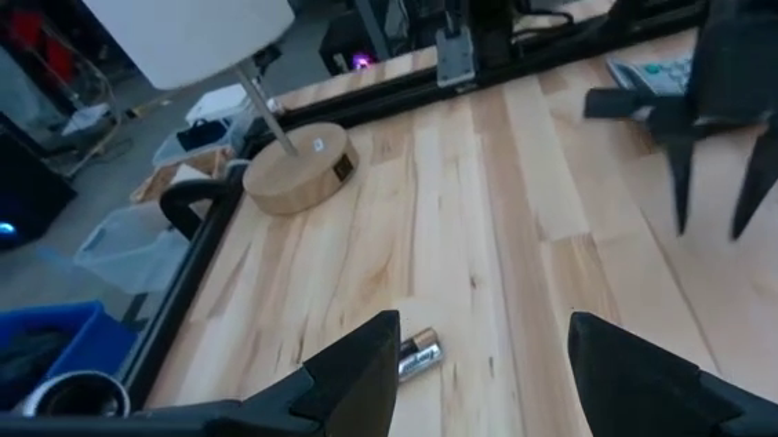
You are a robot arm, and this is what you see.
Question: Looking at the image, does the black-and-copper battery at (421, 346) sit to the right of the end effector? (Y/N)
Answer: N.

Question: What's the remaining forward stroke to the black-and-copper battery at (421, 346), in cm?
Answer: 18.8 cm in the pointing direction.

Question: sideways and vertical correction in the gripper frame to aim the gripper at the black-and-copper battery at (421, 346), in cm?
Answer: It's 2.9 cm to the left and 12.1 cm down in the gripper's frame.

